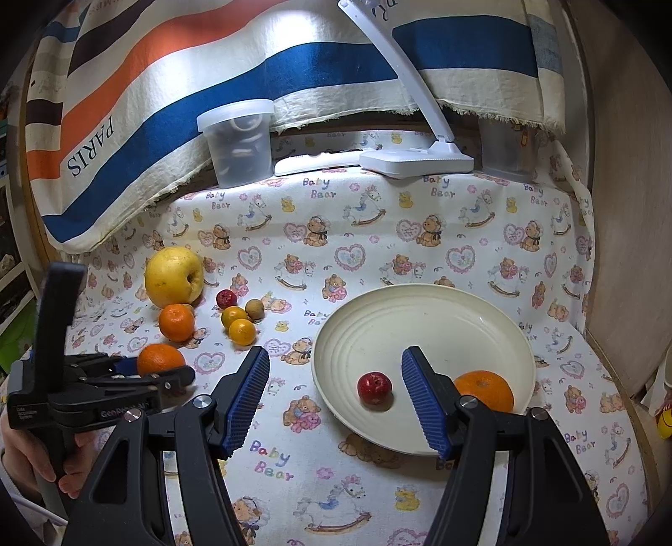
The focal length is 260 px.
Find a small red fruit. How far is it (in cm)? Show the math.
Pixel: (374, 387)
Opposite edges: (358, 395), (390, 381)
Size in the image = sqrt((390 - 358)^2 + (395 - 381)^2) = 35 px
Physical size ≈ 2.6 cm
Distance from the camera = focal length * physical size / size in the image = 260 * 2.6 / 35 = 19.3 cm
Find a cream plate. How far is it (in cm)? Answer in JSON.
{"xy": [420, 311], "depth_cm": 26.7}
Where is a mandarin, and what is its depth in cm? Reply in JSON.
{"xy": [485, 388], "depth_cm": 13.6}
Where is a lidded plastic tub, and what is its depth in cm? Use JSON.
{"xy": [240, 143], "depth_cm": 26.4}
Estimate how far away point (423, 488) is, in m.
0.120
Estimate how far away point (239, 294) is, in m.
0.334
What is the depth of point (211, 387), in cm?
20.7
